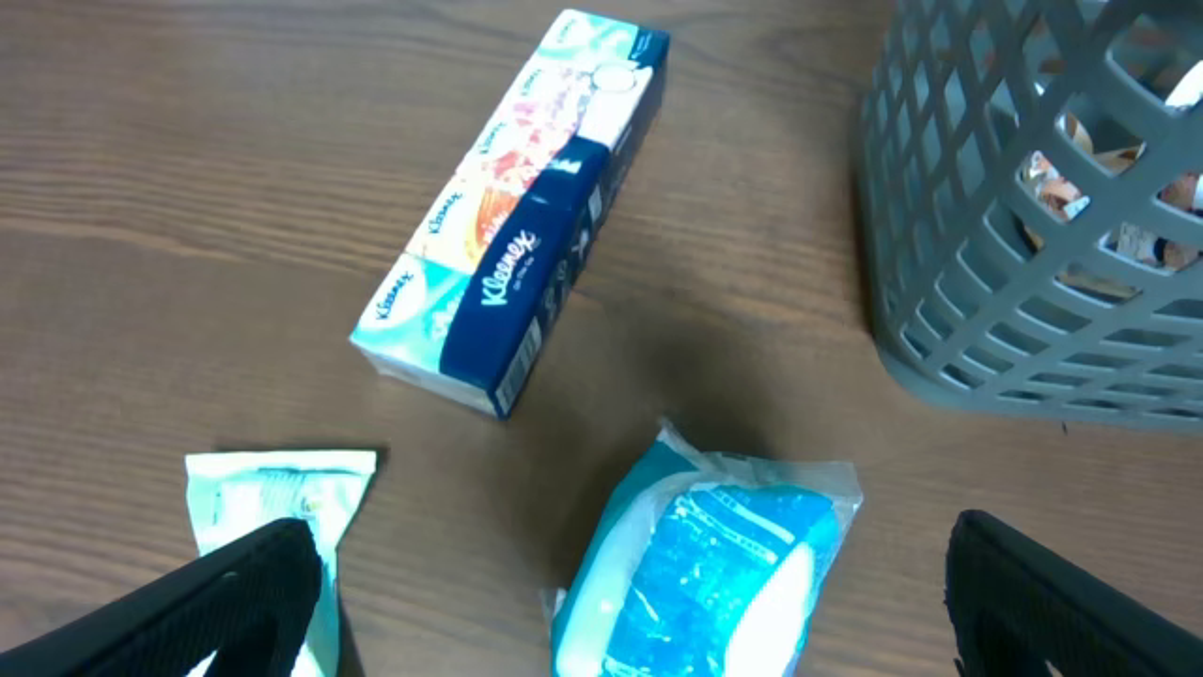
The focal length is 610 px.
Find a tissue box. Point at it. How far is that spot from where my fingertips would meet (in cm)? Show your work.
Where the fingertips would meet: pixel (599, 556), depth ≈ 9.5 cm
Tissue box: pixel (517, 217), depth ≈ 31.4 cm
Forward = object depth − fingertip depth = 31.4 − 9.5 = 21.9 cm
Right of the fingertips ≈ -4.4 cm
Down from the fingertips ≈ -9.7 cm
Distance = √(forward² + right² + down²) = √(21.9² + (-4.4)² + (-9.7)²) = 24.4 cm
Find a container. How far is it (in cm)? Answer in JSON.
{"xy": [1015, 283], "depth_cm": 21.3}
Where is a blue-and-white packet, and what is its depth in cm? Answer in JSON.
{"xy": [705, 572], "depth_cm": 24.1}
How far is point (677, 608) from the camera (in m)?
0.24
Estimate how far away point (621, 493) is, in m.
0.27
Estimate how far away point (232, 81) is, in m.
0.44
